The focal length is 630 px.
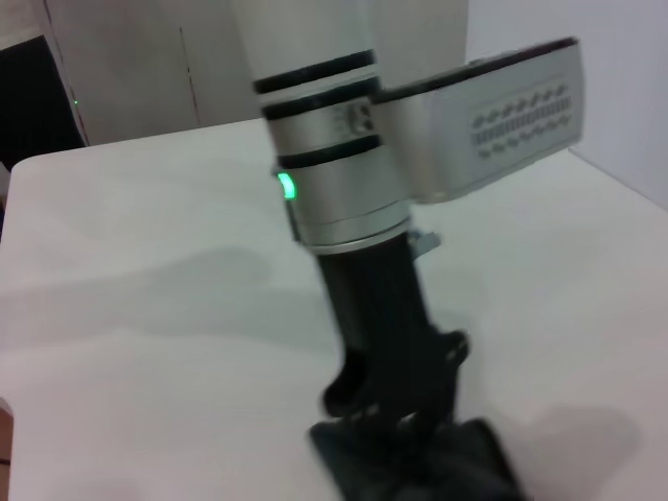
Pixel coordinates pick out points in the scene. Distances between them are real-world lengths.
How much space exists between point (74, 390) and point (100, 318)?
0.246 feet

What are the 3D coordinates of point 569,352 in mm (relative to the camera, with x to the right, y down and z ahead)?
(162, 71, 452)

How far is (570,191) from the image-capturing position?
24.80 inches

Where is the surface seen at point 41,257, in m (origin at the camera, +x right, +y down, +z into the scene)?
(-0.267, 0.005, 0.569)

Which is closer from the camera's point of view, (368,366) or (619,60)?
(368,366)

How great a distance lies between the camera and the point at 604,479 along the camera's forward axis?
14.42 inches

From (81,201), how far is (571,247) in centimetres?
47.7

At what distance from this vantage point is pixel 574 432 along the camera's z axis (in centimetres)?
39.5

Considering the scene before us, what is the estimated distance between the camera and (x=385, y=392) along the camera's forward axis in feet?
1.007

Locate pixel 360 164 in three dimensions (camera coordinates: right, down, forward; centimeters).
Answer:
(0.8, -3.8, 27.3)

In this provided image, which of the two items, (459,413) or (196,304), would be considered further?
(196,304)

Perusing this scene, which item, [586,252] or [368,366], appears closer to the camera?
[368,366]

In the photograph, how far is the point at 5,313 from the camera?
506 millimetres

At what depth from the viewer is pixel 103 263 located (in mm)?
559

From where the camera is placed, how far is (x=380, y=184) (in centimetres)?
27.8

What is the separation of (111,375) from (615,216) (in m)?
0.455

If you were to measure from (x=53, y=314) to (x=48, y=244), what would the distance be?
0.109 m

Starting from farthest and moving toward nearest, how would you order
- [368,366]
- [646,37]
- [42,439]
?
[646,37]
[42,439]
[368,366]

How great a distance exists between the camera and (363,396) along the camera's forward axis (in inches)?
11.99

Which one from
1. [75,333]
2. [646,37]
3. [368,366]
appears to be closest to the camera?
[368,366]

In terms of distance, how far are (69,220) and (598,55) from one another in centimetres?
53.9

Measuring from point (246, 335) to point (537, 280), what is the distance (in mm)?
239

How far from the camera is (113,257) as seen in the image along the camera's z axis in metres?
0.566
